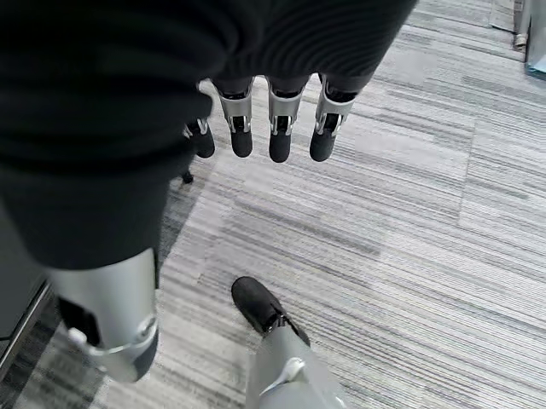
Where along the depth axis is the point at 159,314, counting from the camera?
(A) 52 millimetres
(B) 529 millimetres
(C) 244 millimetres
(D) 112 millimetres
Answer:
B
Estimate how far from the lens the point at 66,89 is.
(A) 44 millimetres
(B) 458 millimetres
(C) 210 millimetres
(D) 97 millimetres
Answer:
A
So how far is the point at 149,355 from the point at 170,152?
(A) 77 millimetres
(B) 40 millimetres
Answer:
A
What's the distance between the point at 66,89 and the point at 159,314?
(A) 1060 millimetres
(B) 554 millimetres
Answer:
B
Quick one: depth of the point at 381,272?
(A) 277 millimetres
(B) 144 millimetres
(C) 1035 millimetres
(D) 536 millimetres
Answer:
D
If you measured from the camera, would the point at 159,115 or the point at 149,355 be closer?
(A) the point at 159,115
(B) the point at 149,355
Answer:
A
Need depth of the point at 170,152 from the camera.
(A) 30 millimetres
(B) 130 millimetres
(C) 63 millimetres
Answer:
C
